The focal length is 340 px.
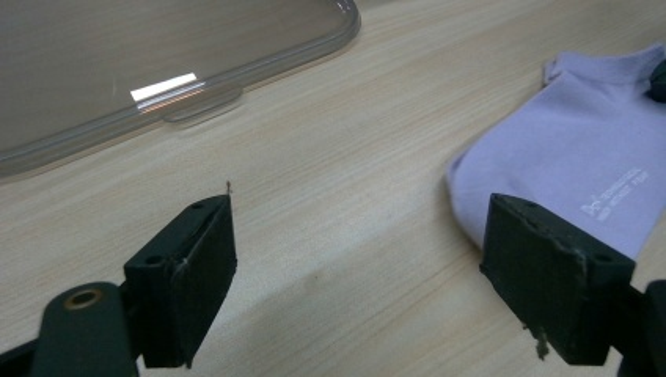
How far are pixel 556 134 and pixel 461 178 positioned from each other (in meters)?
0.070

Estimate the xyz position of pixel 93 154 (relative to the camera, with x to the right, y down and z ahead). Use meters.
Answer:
(-0.111, -0.016, 0.158)

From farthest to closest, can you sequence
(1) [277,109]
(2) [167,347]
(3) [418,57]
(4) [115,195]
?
(3) [418,57] → (1) [277,109] → (4) [115,195] → (2) [167,347]

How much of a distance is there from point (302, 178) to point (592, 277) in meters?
0.117

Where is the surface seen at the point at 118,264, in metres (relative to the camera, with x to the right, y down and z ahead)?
(-0.083, 0.030, 0.132)

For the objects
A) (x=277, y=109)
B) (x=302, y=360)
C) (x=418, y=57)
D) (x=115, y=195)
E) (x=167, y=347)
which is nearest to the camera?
(x=167, y=347)

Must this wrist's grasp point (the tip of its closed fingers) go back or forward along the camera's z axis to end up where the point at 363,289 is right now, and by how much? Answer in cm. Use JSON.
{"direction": "forward", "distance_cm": 2.1}

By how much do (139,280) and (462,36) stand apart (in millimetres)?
233

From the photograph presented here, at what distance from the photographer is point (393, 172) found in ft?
0.538

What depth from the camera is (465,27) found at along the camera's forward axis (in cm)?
22.8

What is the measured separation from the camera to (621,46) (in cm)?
22.7

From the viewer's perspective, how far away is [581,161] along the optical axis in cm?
17.4

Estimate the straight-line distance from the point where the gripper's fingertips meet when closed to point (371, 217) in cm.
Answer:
3.9

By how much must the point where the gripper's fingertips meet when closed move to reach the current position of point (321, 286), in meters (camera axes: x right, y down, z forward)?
(-0.015, 0.032, 0.021)

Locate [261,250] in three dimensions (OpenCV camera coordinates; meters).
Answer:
(-0.029, 0.026, 0.139)

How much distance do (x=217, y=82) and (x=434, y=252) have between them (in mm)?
142

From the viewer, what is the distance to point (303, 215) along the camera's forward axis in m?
0.149

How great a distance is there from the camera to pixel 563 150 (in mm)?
177

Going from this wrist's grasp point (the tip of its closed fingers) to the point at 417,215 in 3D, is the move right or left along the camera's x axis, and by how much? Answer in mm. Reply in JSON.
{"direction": "right", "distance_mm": 27}

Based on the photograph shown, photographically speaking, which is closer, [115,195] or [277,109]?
[115,195]

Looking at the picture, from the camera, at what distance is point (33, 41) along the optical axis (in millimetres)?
194

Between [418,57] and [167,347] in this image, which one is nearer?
[167,347]

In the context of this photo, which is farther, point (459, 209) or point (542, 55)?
point (542, 55)

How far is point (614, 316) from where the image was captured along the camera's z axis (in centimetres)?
6.2

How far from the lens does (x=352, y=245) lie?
0.469 feet

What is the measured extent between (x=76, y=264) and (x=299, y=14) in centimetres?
18.6

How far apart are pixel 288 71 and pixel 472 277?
0.144 m
